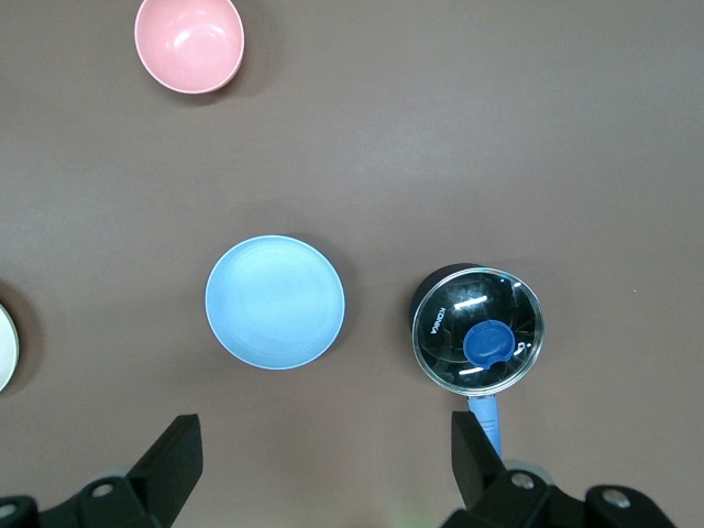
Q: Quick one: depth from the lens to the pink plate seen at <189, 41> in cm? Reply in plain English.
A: The pink plate seen at <189, 41> is at a depth of 55.4 centimetres.
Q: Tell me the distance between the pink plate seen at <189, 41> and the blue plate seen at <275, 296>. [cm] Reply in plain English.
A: A string stretched from the pink plate seen at <189, 41> to the blue plate seen at <275, 296> would measure 36.2 centimetres.
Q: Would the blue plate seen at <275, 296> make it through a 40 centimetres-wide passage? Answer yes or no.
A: yes
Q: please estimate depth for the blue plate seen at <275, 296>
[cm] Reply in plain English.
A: The camera depth at the blue plate seen at <275, 296> is 62.7 centimetres.
